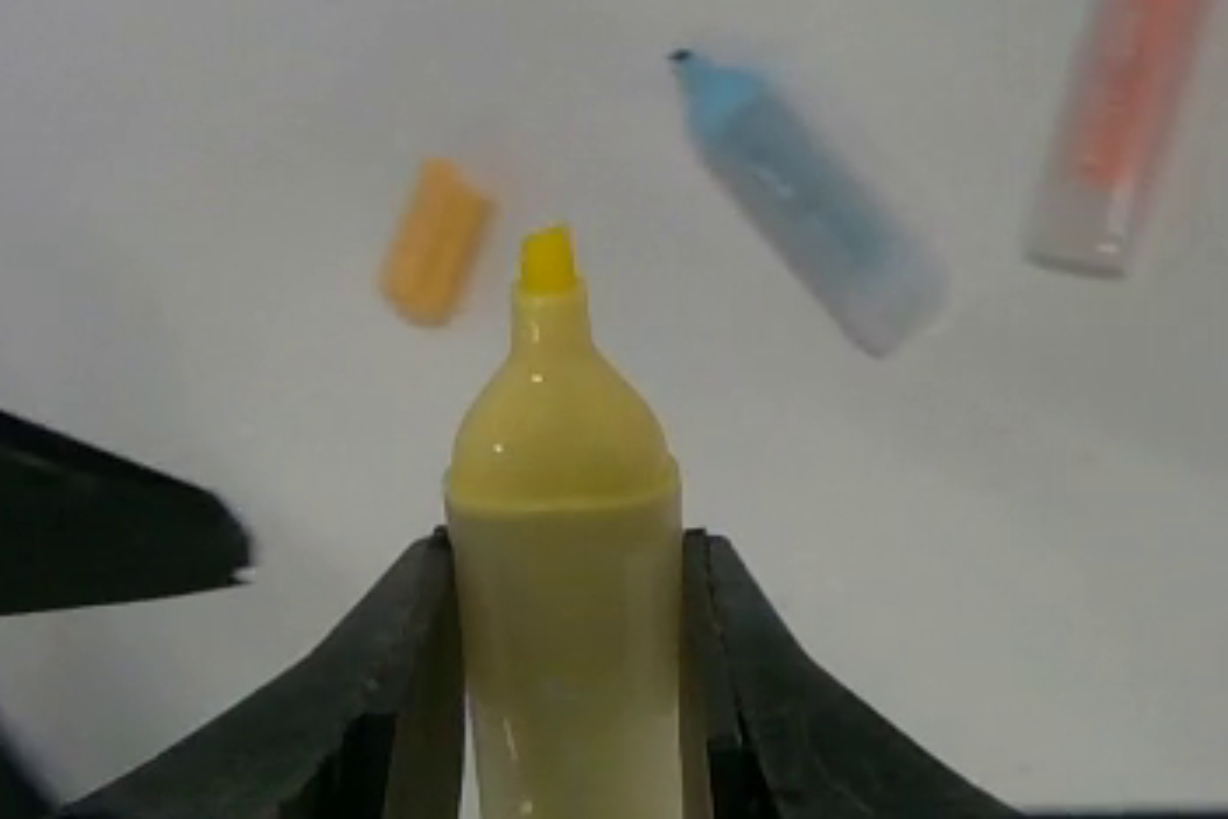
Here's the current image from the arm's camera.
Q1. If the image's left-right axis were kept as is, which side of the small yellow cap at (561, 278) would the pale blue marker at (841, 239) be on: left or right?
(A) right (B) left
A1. (A) right

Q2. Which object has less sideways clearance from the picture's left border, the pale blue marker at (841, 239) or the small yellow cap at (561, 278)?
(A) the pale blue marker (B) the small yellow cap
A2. (B) the small yellow cap

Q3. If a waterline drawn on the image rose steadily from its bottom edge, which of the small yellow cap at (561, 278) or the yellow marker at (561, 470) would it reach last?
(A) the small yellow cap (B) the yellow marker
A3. (A) the small yellow cap

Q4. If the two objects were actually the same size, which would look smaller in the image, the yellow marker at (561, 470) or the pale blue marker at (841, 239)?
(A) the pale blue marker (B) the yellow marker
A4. (A) the pale blue marker

